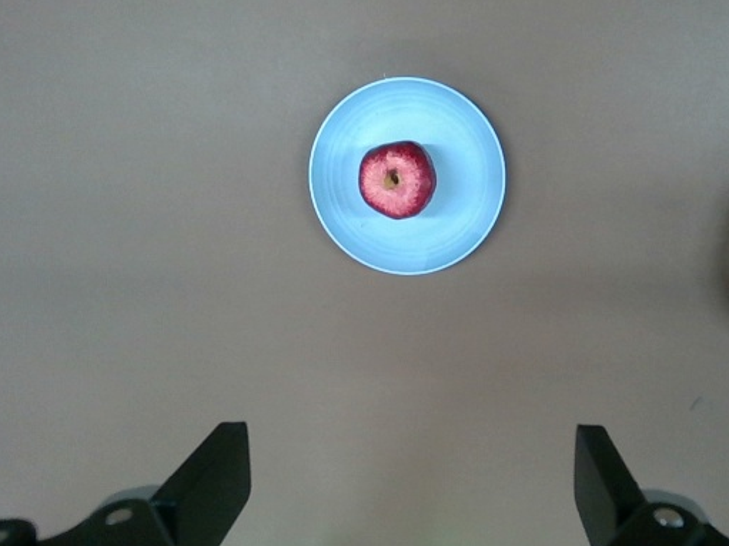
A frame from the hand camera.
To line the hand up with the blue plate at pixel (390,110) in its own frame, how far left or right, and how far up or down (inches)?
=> 1.9 inches to the left, then 6.6 inches up
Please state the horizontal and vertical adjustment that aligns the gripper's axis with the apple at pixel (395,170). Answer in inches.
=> 1.4 inches to the left, then 4.0 inches up
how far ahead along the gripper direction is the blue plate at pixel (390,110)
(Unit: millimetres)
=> about 412 millimetres
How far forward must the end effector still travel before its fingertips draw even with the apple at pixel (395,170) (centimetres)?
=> about 34.1 centimetres
